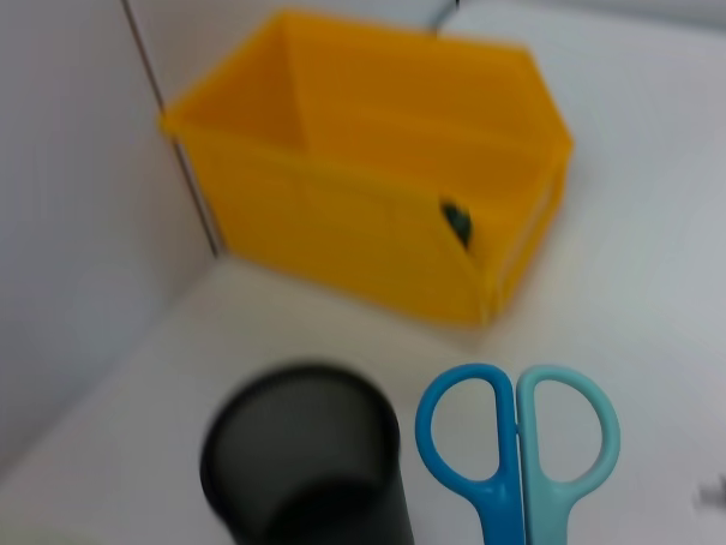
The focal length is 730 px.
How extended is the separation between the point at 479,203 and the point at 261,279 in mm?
166

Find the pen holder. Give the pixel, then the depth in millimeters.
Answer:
[306, 465], 355 millimeters

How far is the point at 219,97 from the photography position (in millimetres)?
471

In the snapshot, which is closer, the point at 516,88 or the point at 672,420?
the point at 672,420

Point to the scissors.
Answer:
[516,460]

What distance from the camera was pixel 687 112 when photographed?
0.58 metres

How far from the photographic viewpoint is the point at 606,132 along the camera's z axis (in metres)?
0.58

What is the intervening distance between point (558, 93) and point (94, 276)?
40.7 centimetres

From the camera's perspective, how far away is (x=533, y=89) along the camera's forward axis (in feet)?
1.49

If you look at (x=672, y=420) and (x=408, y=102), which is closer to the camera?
(x=672, y=420)

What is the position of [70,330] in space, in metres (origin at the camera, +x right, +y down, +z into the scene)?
(-0.174, 0.035, 0.433)

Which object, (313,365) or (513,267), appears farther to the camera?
(513,267)

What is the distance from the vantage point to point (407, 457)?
0.41 meters

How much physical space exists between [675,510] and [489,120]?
0.26m

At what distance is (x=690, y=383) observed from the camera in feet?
1.36

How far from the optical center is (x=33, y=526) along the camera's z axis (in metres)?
0.41

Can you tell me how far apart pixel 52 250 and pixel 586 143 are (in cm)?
39.5

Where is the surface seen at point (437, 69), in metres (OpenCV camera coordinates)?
(0.048, -0.132, 0.479)

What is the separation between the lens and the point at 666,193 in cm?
52.4
